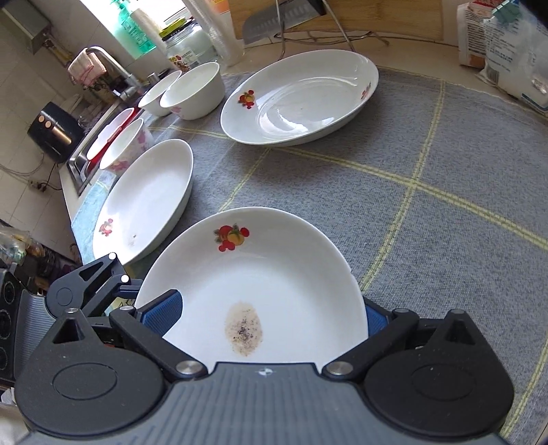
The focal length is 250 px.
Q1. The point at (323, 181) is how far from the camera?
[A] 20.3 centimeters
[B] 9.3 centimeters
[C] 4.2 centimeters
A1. A

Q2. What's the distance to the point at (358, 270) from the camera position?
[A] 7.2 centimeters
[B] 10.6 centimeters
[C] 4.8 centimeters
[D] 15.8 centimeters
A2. D

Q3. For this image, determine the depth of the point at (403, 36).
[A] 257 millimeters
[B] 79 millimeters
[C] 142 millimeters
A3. A

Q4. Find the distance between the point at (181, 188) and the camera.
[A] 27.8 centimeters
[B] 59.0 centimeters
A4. A

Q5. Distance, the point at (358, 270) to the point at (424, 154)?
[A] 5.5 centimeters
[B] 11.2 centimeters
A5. B

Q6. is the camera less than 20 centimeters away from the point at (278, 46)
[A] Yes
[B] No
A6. B

